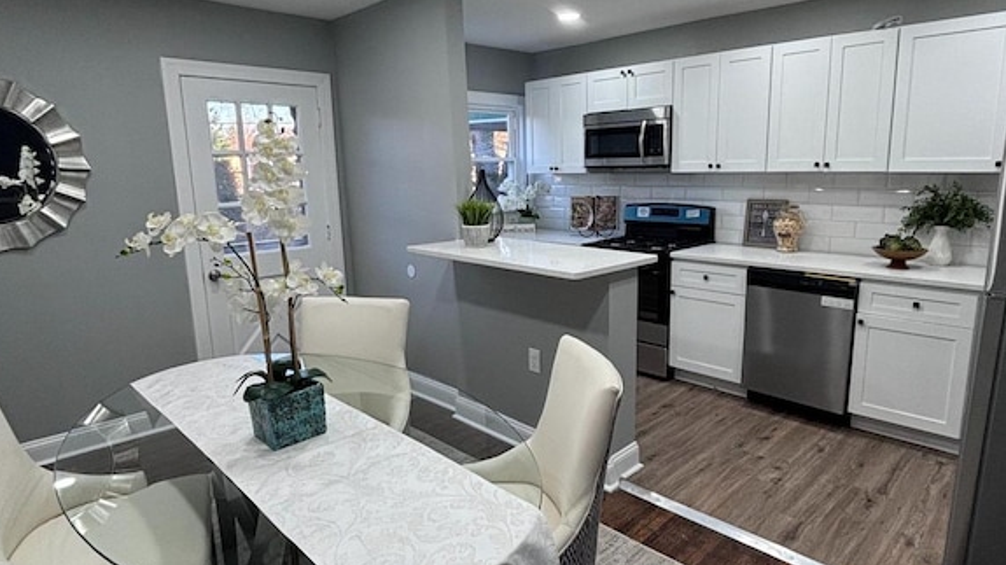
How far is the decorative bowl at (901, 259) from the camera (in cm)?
330.1
